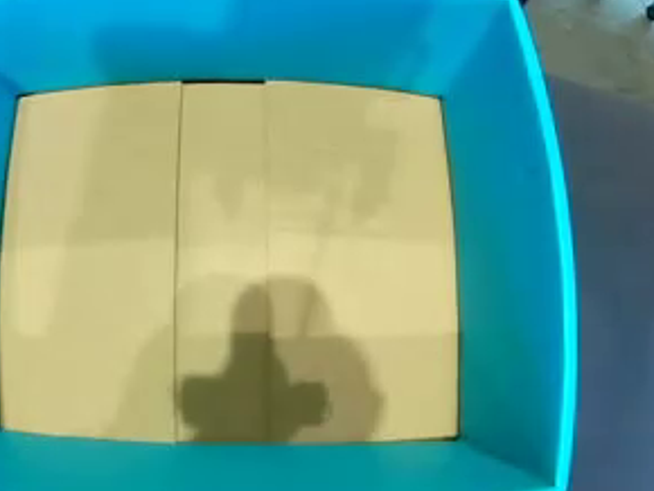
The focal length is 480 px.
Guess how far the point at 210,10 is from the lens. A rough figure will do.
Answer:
About 28 centimetres
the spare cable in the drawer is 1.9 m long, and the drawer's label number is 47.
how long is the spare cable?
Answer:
1.9 m
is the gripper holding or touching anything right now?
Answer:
no gripper is visible here, and nothing can be seen being held or touched.
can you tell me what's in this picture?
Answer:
it's a view down into a bright blue open box with a tan, cardboard-like bottom, and some shadows falling across it.
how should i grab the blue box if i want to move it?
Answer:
by its side walls
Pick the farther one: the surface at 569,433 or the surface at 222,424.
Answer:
The surface at 222,424
